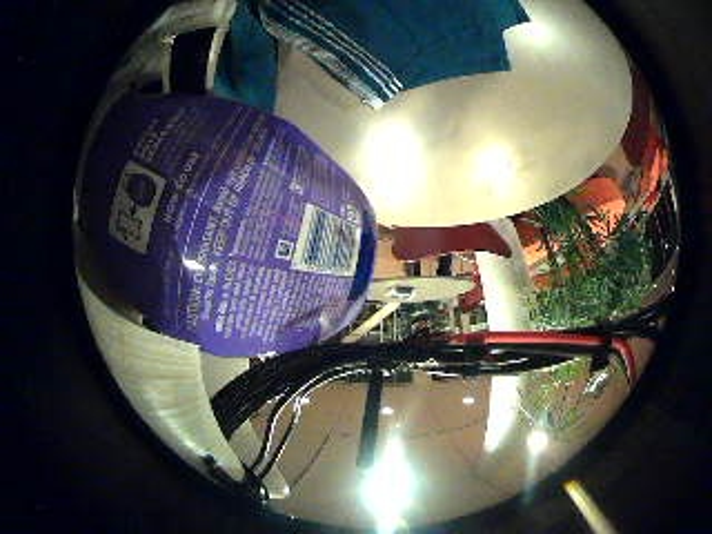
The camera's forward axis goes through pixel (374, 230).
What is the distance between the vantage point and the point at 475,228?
610 millimetres

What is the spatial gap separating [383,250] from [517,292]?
212.8 centimetres

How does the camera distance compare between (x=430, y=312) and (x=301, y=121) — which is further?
(x=430, y=312)

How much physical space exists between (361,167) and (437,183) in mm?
138

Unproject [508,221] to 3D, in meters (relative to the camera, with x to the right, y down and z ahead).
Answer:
(1.478, -0.036, 1.594)

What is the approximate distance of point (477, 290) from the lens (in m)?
2.917

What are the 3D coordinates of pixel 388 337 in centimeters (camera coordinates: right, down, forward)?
(21.8, 250.5, 326.5)

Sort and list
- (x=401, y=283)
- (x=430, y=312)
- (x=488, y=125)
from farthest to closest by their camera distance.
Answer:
(x=430, y=312) > (x=401, y=283) > (x=488, y=125)

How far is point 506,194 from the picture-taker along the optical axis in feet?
0.979

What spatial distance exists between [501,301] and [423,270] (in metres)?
2.114

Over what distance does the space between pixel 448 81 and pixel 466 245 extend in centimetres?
51.6

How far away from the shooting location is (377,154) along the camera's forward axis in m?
0.243

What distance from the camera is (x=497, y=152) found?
0.223m

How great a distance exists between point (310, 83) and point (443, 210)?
1.079 feet

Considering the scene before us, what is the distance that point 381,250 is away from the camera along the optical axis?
2912mm

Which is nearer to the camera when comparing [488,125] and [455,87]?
[455,87]

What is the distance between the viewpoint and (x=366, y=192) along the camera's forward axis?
0.310m

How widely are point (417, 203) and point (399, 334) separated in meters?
3.610

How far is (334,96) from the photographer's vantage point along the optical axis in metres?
0.171

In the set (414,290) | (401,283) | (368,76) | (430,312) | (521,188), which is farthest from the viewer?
(430,312)

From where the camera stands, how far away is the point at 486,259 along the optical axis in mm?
1499

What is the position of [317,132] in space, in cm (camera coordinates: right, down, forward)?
(-8.7, -13.1, 21.0)

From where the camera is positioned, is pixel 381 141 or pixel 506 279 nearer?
pixel 381 141
